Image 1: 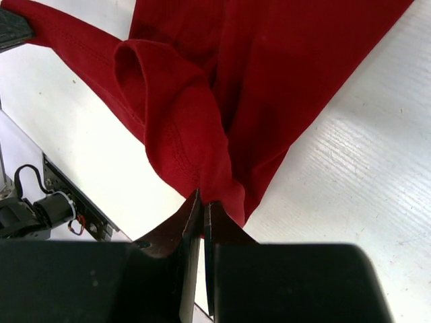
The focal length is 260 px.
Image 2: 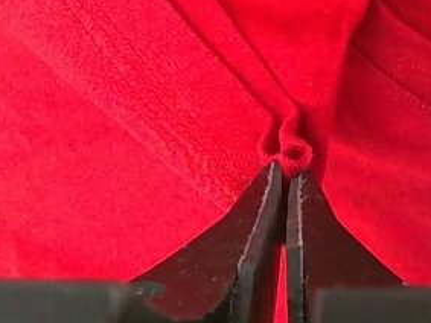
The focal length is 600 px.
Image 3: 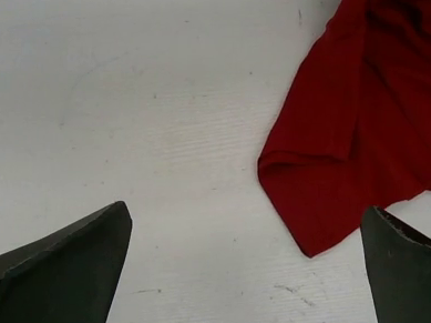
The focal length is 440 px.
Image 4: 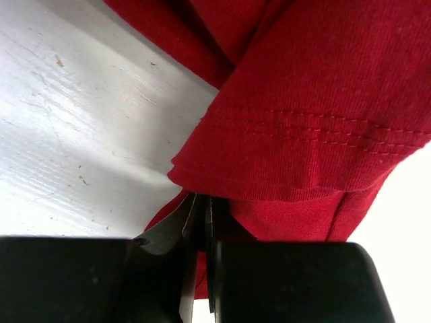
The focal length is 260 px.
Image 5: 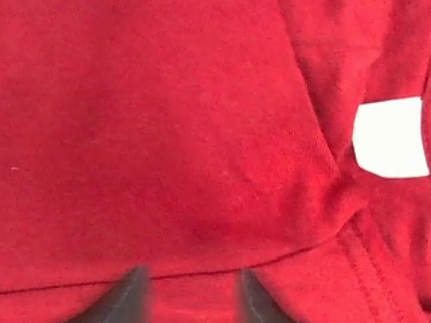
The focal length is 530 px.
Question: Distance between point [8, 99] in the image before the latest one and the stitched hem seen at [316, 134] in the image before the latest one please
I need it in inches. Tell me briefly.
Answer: About 4.8 inches apart.

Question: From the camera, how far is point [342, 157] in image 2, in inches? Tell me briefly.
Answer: About 8.0 inches from the camera.

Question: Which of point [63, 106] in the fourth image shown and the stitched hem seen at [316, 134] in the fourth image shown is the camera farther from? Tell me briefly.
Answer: Probably point [63, 106] in the fourth image shown.

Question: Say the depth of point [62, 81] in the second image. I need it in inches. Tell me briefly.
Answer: 10.6 inches, roughly.

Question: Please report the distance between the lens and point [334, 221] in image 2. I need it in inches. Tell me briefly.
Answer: Roughly 4.1 inches.

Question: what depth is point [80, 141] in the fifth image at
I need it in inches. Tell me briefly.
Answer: Maybe 6.3 inches.

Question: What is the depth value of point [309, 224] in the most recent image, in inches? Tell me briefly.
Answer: Roughly 6.9 inches from the viewpoint.

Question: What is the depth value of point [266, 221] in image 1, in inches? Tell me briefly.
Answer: 11.5 inches from the camera.

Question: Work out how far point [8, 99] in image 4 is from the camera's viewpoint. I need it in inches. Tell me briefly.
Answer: It's roughly 4.2 inches from the lens.

